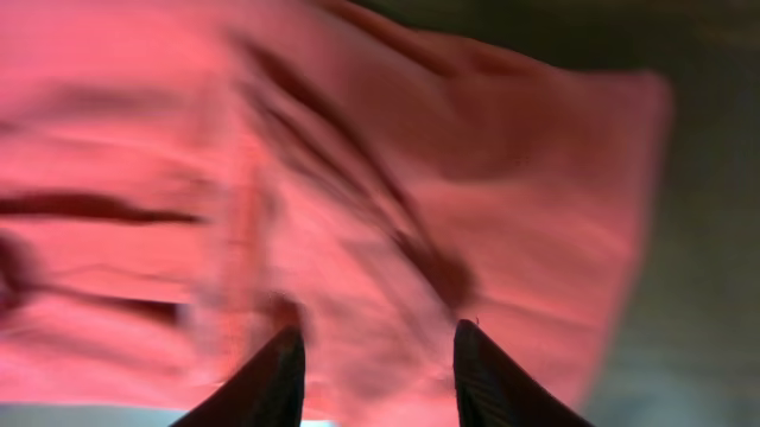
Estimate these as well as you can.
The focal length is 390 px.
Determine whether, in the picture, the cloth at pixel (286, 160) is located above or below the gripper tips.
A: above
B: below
A
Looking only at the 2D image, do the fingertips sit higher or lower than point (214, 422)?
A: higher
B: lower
A
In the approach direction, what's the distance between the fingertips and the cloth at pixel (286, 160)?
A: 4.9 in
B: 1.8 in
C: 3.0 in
C
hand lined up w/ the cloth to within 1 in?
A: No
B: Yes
A
